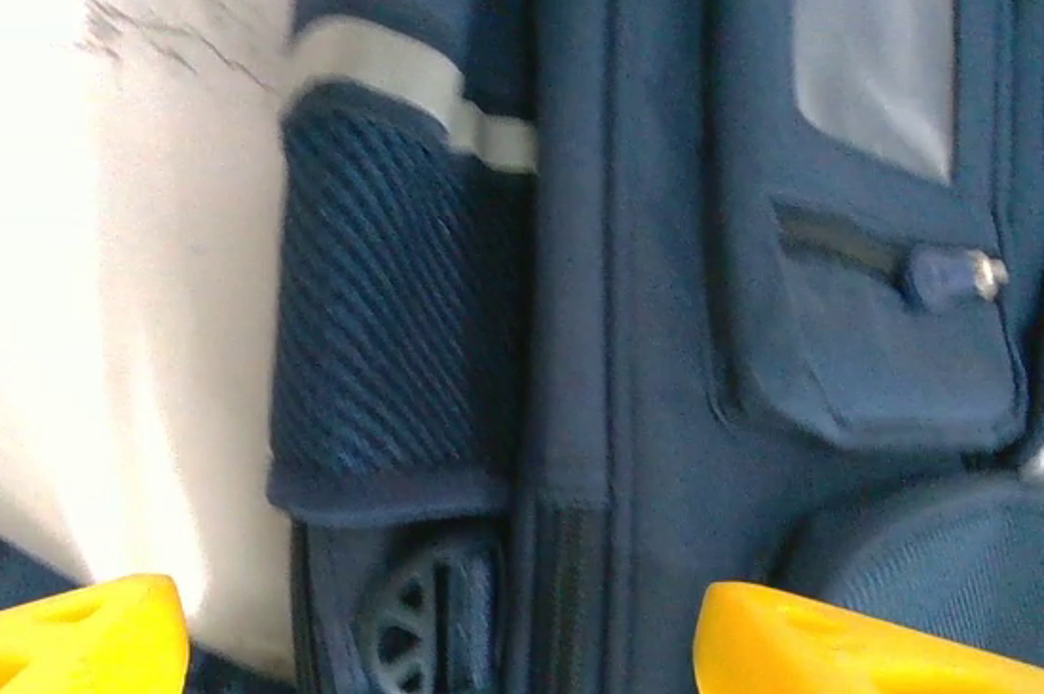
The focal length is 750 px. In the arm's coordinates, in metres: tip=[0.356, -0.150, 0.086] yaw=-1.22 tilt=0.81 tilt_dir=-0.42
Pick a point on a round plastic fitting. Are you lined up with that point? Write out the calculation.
Round plastic fitting: at (428, 628)
Spot straight below the gripper: (310, 566)
Offset right in the image ≈ 0.019 m
Offset up in the image ≈ -0.011 m
Image right, in the arm's axes = (cos(yaw), sin(yaw)) = (cos(-1.22), sin(-1.22)) = (0.344, -0.939)
Image up, in the arm's axes = (-sin(yaw), cos(yaw)) = (0.939, 0.344)
Move = offset right × image right + offset up × image up = 0.019 × (0.344, -0.939) + (-0.011) × (0.939, 0.344) = (-0.004, -0.022) m
New position = tip + move = (0.356, -0.150) + (-0.004, -0.022) = (0.352, -0.172) m
Length of the move = √((-0.004)² + (-0.022)²) = 0.022 m
Lined up (within 0.02 m)? 0.022 ≥ 0.02, so no
